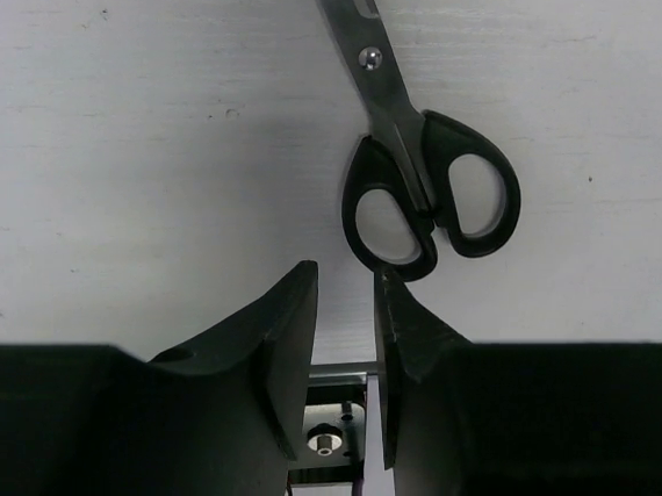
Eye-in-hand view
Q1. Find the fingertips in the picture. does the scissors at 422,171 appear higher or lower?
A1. In the picture, the scissors at 422,171 appears higher than the fingertips.

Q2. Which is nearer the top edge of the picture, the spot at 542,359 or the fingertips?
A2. The fingertips are closer to the top edge than the spot at 542,359.

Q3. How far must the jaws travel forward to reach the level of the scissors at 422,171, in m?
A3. That'd be 0.03 metres.

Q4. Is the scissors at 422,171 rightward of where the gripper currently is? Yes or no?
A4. Yes.

